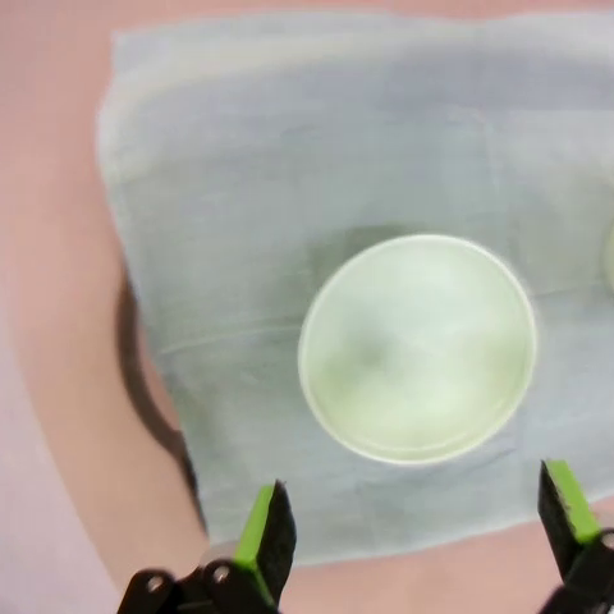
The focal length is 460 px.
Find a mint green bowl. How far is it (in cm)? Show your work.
Pixel: (418, 338)
Edges: (417, 236), (417, 463)
Span in pixels = 463 - 236 = 227 px
Physical span ~ 12.3 cm
Depth = focal length * physical span / span in pixels = 460 * 12.3 / 227 = 24.9 cm
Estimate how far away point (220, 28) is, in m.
0.214
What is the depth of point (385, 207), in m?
0.261
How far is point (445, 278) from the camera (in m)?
0.249
